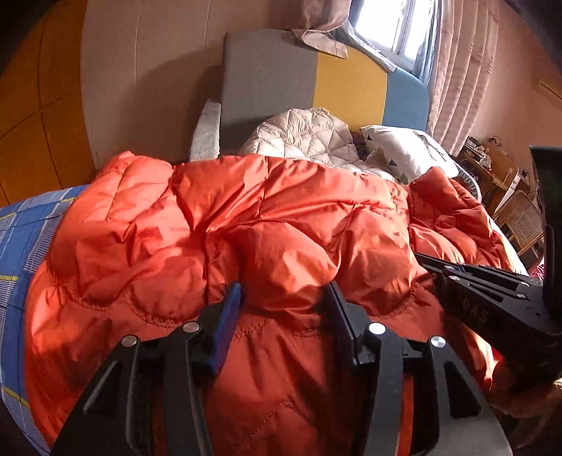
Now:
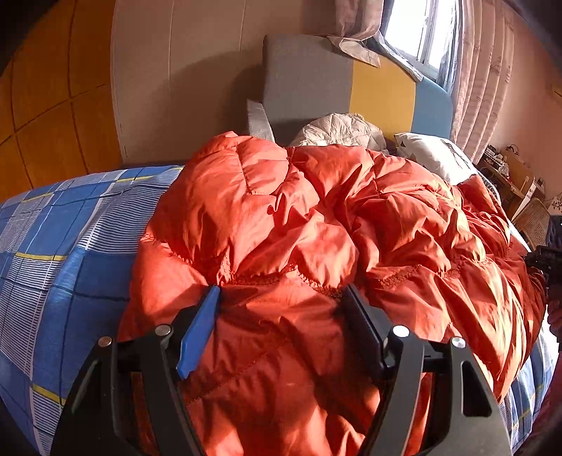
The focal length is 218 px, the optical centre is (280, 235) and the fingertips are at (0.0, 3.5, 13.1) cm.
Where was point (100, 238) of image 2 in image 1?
[39, 261]
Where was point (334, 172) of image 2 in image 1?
[205, 196]
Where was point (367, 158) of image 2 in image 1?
[257, 174]
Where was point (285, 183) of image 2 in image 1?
[146, 211]
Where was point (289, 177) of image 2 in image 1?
[156, 203]
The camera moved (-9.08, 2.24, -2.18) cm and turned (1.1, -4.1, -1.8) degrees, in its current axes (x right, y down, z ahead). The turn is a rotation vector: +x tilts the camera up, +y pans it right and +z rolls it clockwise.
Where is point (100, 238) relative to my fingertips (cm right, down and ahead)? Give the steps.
Match in image 1: (39, 261)
Lens distortion: too large to triangulate
Estimated depth: about 18.3 cm
Right of the camera: about -20.4 cm
Down from the camera: about 0.4 cm
From the fingertips = (right, down, depth) - fingertips = (-20.4, 0.4, 18.3) - (0.0, 3.5, 13.1) = (-20.4, -3.1, 5.2) cm
Is that point where the fingertips would close? no
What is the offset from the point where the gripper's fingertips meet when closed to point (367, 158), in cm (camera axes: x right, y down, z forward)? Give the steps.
Match in image 1: (257, 174)
Lens distortion: too large to triangulate
Estimated depth: about 18.6 cm
Right of the camera: about 8.2 cm
Down from the camera: about -7.3 cm
From the fingertips = (right, down, depth) - fingertips = (8.2, -7.3, 18.6) - (0.0, 3.5, 13.1) = (8.2, -10.8, 5.5) cm
Is that point where the fingertips would close? no
